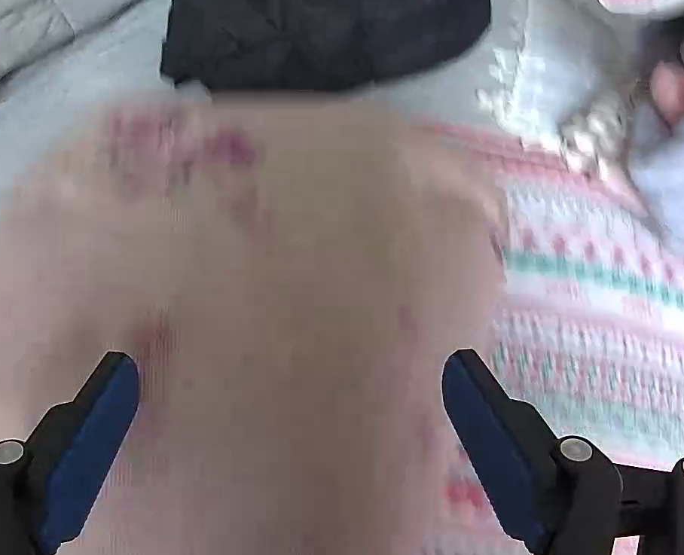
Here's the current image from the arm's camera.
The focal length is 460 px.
Between the point at column 535, row 468 and the point at column 291, row 16, what's the distance?
(A) 44.7cm (B) 28.7cm (C) 69.8cm
(A)

From the point at column 511, row 275, how far is the point at column 545, row 97?
(A) 14.2cm (B) 30.0cm
(B)

What's the camera depth reading for the point at column 514, row 224?
(A) 37.2cm (B) 67.7cm (C) 20.5cm
(A)

Report the depth value at the point at column 608, row 63.
(A) 110.0cm (B) 61.0cm
(B)

What's the z-distance of the point at column 545, row 97 from the camera?
(A) 357.5cm (B) 50.6cm (C) 97.2cm (D) 186.4cm
(B)

Tell me the distance from the viewpoint to the point at column 535, row 468.
(A) 7.4cm (B) 3.7cm
(A)

I want the depth gap: how far behind the point at column 511, row 275 is the point at column 140, row 64?
(A) 14.1cm (B) 22.3cm (C) 55.7cm (D) 35.2cm
(A)

Please report the distance between the lens and the point at column 291, row 16.
(A) 40.4cm (B) 122.0cm (C) 70.2cm
(A)

